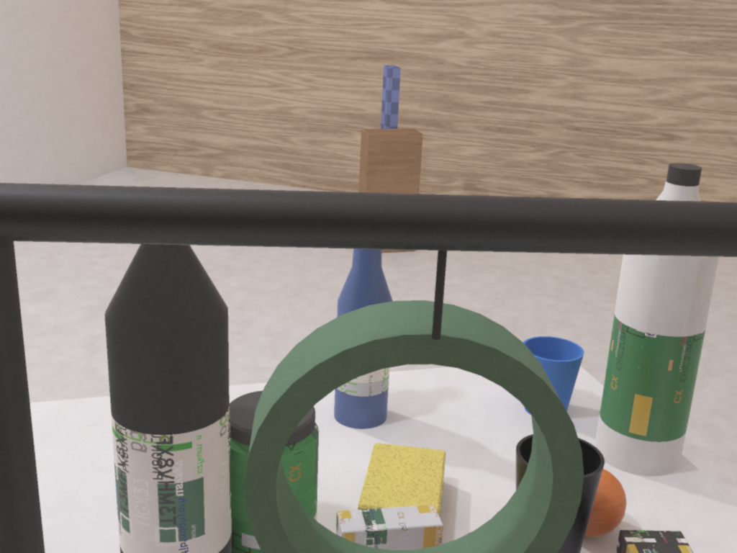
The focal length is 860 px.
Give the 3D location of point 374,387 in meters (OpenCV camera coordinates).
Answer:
(0.007, 0.120, 0.929)

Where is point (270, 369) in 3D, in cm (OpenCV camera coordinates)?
(-28.4, 26.8, 249.3)

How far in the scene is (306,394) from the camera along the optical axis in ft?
0.73

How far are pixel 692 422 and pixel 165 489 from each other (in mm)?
1964

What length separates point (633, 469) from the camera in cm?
87.8

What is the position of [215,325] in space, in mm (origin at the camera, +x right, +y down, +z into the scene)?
(-108, 35, 610)

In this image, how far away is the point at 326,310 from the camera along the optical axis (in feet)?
9.63

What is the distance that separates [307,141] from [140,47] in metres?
1.04

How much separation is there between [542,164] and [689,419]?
2.04m

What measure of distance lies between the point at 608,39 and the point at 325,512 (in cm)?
351.3

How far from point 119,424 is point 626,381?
49.6 cm

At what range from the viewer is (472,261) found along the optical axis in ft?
11.52

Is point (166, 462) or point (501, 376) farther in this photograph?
point (166, 462)

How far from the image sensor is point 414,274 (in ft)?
10.90

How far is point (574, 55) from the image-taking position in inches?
154.90

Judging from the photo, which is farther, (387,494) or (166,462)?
(387,494)

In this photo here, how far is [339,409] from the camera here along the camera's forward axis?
94.7 centimetres

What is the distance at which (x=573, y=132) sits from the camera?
404.1 cm

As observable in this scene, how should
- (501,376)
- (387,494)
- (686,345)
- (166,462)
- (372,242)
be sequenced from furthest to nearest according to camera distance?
1. (686,345)
2. (387,494)
3. (166,462)
4. (501,376)
5. (372,242)

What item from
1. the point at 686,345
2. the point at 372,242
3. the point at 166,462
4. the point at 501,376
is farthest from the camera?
the point at 686,345

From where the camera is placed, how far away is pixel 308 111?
4.41 m

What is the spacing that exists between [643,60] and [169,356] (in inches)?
144.81

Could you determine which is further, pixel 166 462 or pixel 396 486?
pixel 396 486
